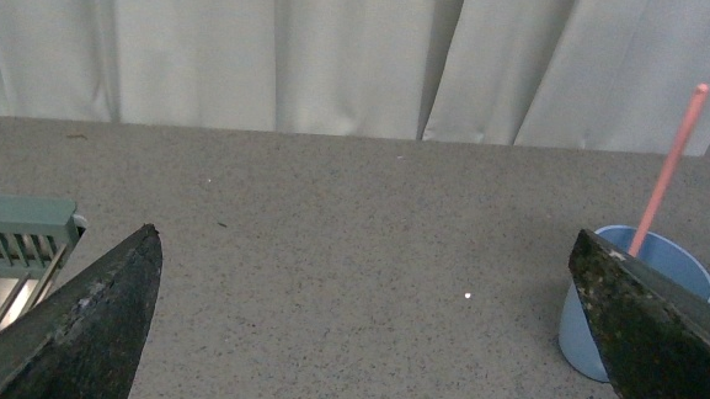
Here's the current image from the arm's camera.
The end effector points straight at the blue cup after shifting 0.26 m to the right and 0.18 m down.
